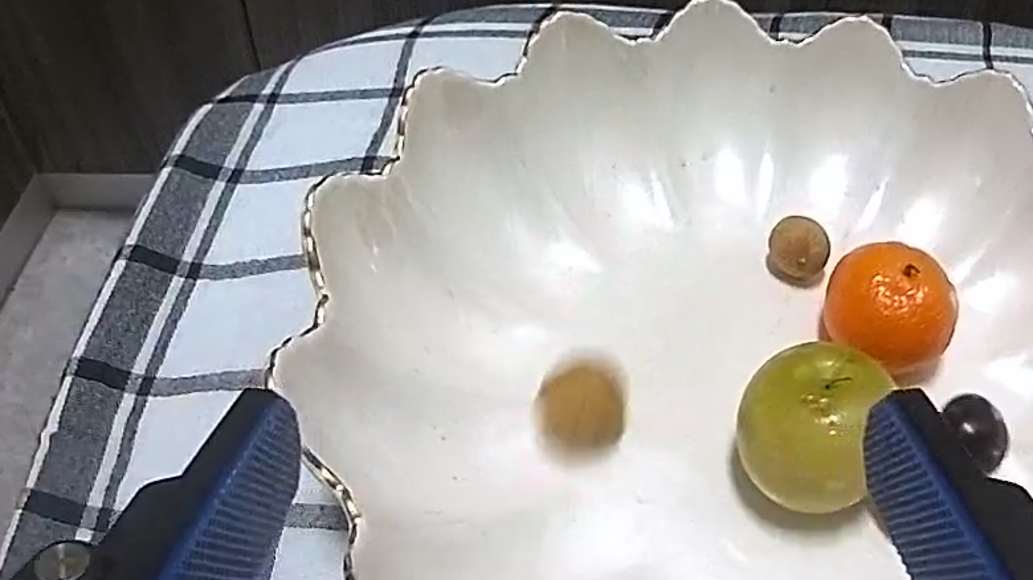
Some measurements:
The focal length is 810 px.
**Poking the speckled brown fruit located at (x=579, y=399) so it drifts toward the tangerine located at (x=889, y=297): right or left side, as the camera sees it?
(1) right
(2) left**
(2) left

**Assuming x increases rightward, does the green fruit located at (x=807, y=404) have a larger x-coordinate than the image's centre pixel?
(1) no
(2) yes**
(2) yes

**Counting objects from the left edge of the photo, would the speckled brown fruit located at (x=579, y=399) be counted before the green fruit located at (x=807, y=404)?
(1) no
(2) yes**
(2) yes

